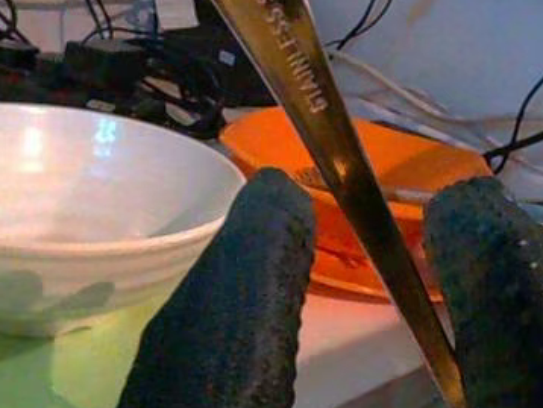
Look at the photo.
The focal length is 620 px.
> Can you see whether the point at <23, 340> or the point at <469, 102> is farther from the camera?
The point at <469, 102>.
> What is the depth value of the point at <141, 67>?
53.8 centimetres.
> Give the 3D distance separating the point at <23, 340> and the point at <141, 67>.
33.0 centimetres.
> Say whether the point at <414, 102> sits closer to the lens than the point at <150, 340> does.
Nope.
> Need depth of the point at <155, 367> from the camera.
6.5 centimetres.
